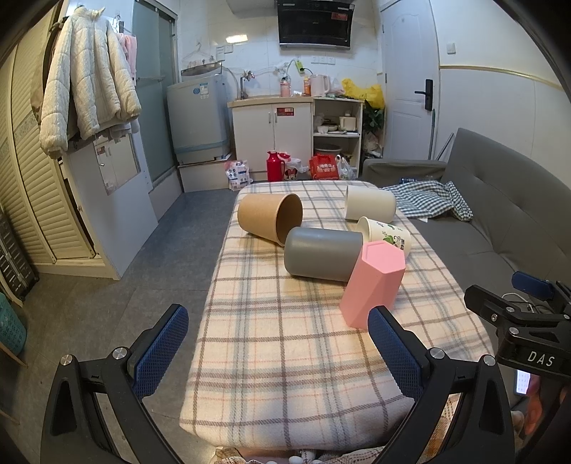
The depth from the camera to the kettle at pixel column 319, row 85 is 1.62 m.
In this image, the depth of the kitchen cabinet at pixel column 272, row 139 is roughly 1.82 m.
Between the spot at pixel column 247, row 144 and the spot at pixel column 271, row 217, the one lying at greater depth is the spot at pixel column 247, row 144.
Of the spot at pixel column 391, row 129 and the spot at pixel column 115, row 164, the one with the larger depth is the spot at pixel column 391, row 129.
